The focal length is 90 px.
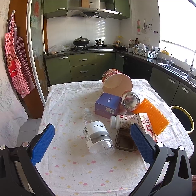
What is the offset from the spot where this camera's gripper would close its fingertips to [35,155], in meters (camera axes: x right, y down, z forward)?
(-0.043, 0.013, -0.074)

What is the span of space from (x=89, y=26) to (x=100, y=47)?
58.8 cm

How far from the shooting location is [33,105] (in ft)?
3.280

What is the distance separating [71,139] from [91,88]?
298 mm

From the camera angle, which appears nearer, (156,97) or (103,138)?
(103,138)

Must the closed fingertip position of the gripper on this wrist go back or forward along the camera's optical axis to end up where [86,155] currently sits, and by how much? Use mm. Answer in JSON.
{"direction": "forward", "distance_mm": 86}

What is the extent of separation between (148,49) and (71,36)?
60.70 inches

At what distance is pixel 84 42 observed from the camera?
1.459 metres

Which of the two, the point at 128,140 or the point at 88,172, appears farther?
the point at 128,140

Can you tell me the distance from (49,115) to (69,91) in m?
0.174

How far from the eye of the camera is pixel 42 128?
0.271m

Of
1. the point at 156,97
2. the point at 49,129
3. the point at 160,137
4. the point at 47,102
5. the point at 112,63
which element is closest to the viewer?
the point at 49,129

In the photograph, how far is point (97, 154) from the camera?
0.220 m

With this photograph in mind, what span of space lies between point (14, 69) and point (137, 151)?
1.132 meters

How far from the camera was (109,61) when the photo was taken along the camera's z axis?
1637 mm

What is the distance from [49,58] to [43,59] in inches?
4.42

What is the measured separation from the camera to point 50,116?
321 mm

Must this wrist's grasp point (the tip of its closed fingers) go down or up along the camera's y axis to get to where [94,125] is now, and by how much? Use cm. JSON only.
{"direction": "down", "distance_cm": 3.4}

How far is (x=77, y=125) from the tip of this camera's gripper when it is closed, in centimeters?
18.8

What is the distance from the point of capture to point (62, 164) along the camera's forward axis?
0.183m

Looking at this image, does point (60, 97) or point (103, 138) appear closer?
point (103, 138)

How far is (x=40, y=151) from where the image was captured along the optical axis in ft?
0.214

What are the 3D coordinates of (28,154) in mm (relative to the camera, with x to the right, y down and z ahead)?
(-55, 46, 49)

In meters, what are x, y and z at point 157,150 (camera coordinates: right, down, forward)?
(0.054, 0.045, 0.060)

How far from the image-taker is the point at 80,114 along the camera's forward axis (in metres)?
0.343

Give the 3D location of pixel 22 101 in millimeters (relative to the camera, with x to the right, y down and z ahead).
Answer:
(-1087, 54, 1031)

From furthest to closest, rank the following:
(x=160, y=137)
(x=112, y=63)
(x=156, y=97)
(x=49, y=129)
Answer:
(x=112, y=63) → (x=156, y=97) → (x=160, y=137) → (x=49, y=129)
